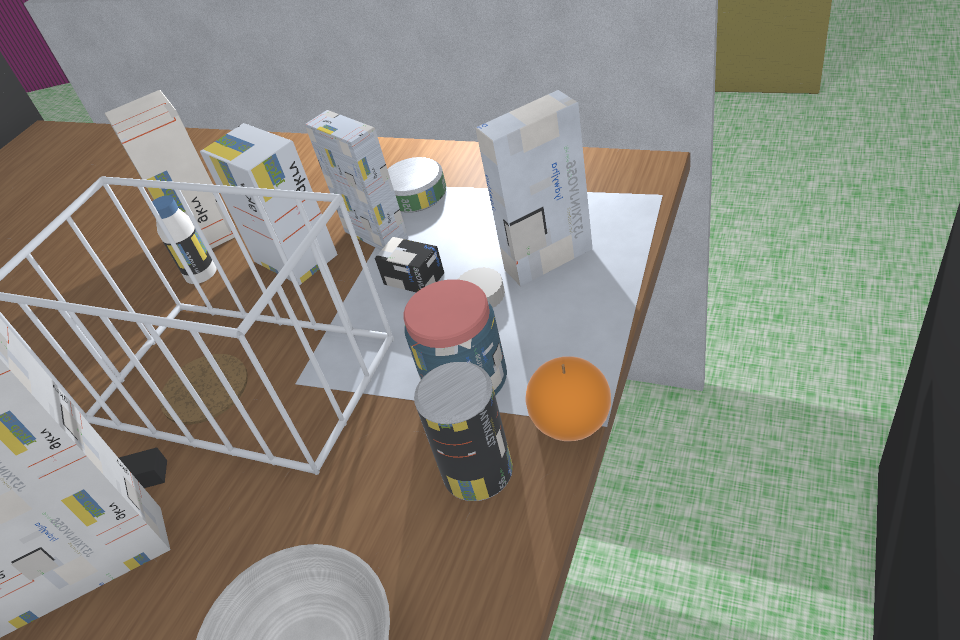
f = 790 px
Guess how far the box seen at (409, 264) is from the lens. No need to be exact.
about 90 centimetres
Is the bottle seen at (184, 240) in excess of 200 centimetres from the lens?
no
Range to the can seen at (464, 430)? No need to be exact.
about 63 centimetres
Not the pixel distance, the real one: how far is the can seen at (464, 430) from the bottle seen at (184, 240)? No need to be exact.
about 52 centimetres
